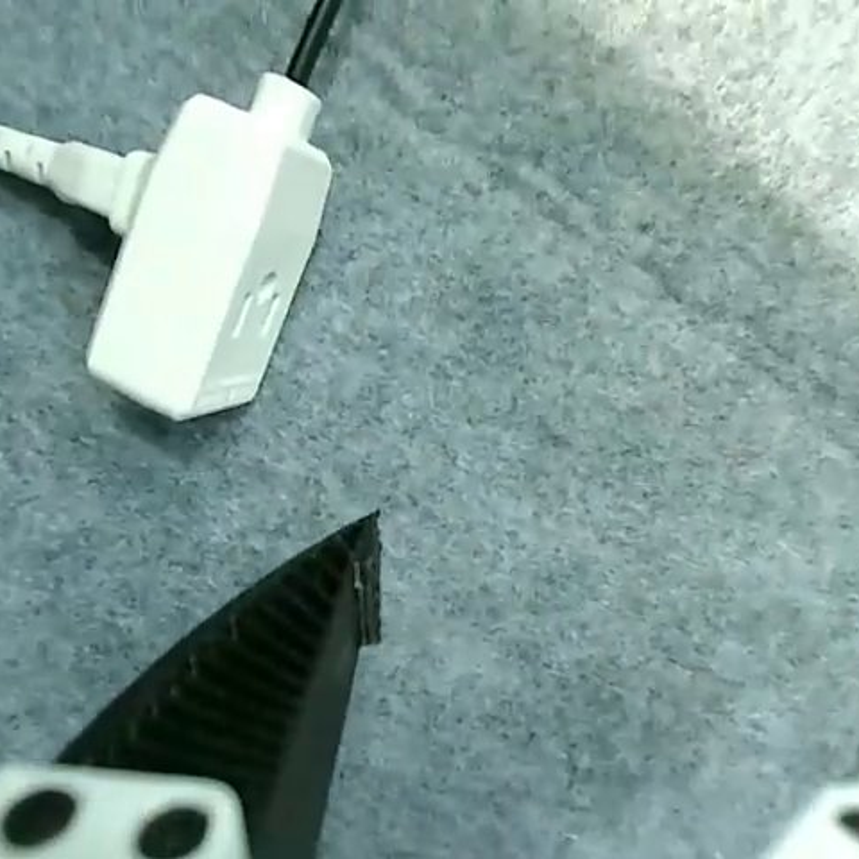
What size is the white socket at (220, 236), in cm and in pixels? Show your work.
True span ~ 5.6 cm
Edge pixels: (156, 411), (280, 77)
Span in pixels = sqrt((280 - 156)**2 + (411 - 77)**2) = 356 px
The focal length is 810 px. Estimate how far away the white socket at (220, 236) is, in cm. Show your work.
Depth = focal length * true span / span in pixels = 810 * 5.6 / 356 = 12.7 cm
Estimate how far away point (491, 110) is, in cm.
14.3
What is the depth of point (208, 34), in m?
0.14
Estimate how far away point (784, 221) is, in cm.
14.5
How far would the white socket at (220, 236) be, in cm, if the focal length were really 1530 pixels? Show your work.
Depth = focal length * true span / span in pixels = 1530 * 5.6 / 356 = 24.1 cm
